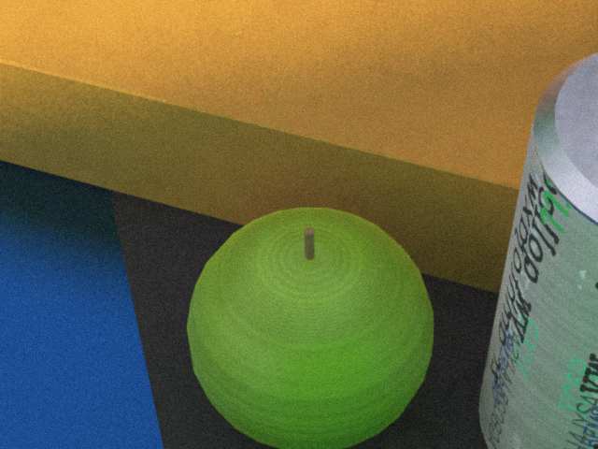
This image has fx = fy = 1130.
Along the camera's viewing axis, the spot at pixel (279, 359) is 28.7 centimetres out.
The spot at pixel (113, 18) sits 38.3 centimetres from the camera.
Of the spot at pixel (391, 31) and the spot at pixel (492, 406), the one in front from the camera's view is the spot at pixel (492, 406).
